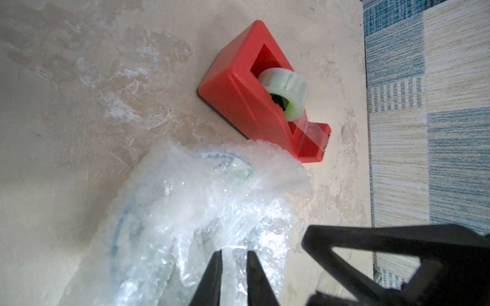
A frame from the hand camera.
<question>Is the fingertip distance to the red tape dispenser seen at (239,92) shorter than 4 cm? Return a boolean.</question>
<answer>false</answer>
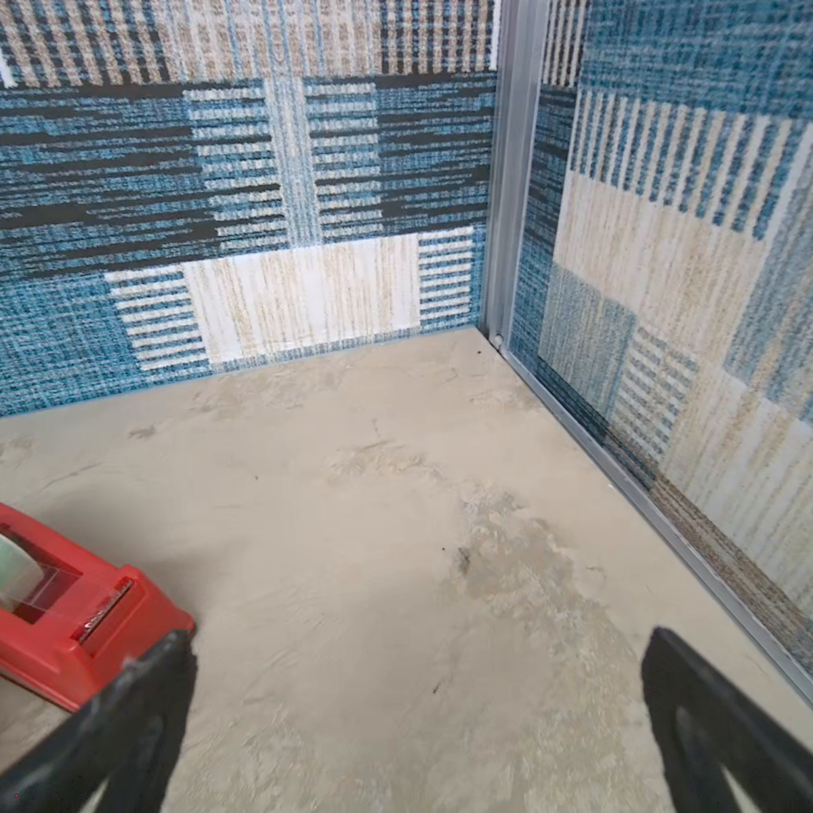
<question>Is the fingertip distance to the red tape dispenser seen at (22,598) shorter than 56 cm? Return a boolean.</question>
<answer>true</answer>
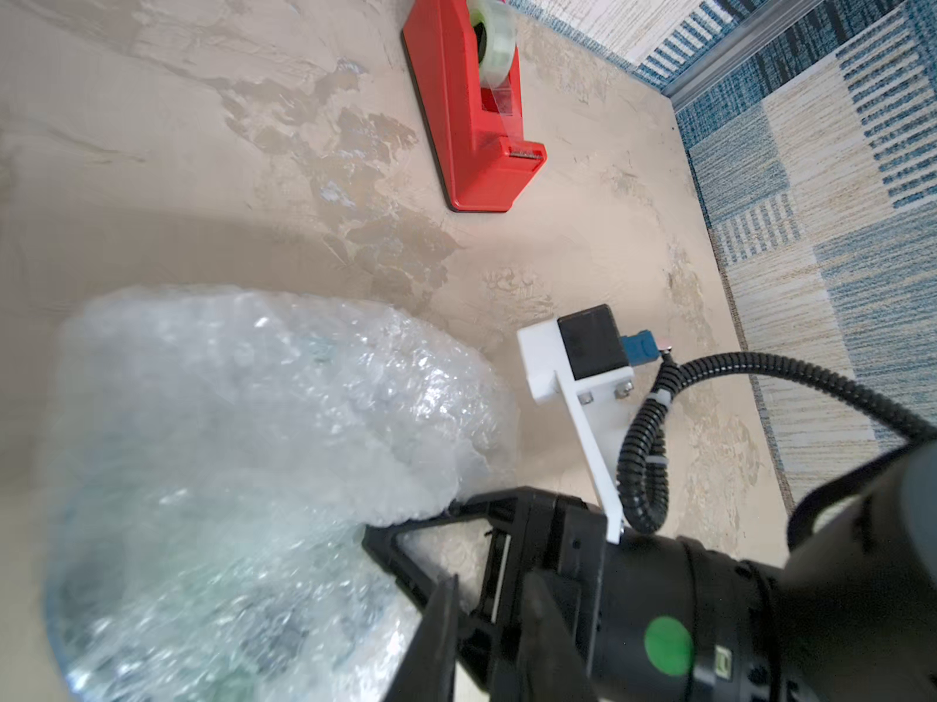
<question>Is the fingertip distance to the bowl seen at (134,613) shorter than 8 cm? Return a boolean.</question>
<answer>false</answer>
